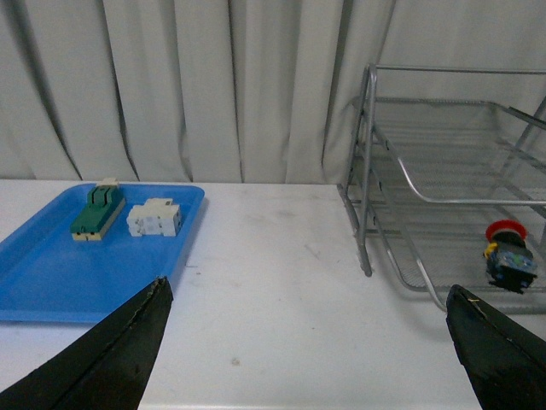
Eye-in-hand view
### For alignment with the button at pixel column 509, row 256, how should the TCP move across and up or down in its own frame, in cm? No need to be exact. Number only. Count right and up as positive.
(+27, -17)

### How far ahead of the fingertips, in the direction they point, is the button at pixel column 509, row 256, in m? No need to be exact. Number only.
0.23

